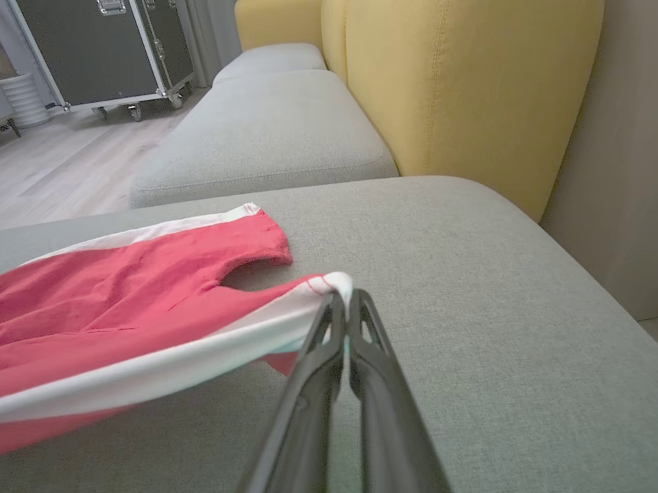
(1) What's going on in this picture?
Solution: A gripper is pinching the edge of a red and white piece of clothing over a grey sofa seat, with a dark wheeled case standing on the pale floor in the background.
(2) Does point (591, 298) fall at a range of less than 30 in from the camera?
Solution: yep
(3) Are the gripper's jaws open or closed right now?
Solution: The jaws are closed, pinching a bit of fabric.
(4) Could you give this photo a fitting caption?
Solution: A robotic gripper holds a red and white garment on a grey sofa with yellow backrests.
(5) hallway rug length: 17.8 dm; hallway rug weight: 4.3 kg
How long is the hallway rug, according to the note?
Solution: The hallway rug is 17.8 dm long.
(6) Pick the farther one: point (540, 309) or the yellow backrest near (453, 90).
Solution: the yellow backrest near (453, 90)
